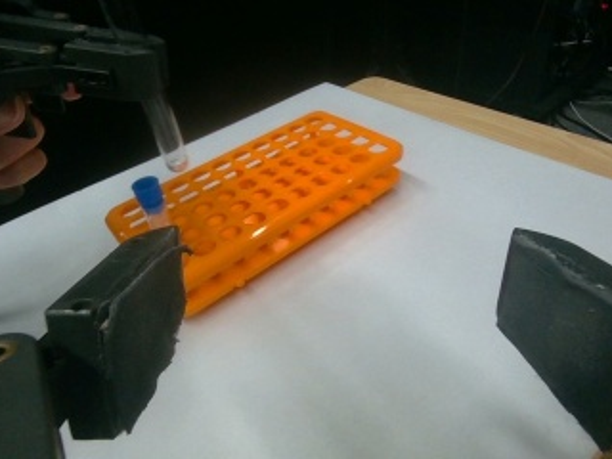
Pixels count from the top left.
the point at (306, 123) z-depth ... 16.9 inches
the point at (519, 360) observed depth ... 10.0 inches
deeper of the point at (515, 284) and the point at (236, 285) ... the point at (236, 285)
